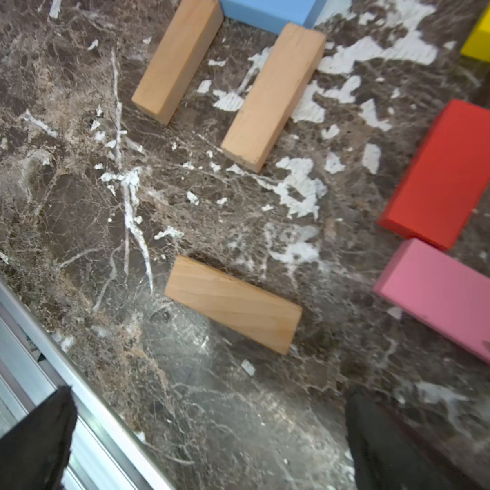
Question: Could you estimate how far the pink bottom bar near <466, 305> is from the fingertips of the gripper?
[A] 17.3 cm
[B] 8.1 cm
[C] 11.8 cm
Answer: C

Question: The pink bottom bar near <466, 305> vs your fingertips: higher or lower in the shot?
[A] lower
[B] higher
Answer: B

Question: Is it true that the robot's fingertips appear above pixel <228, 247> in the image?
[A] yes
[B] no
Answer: B

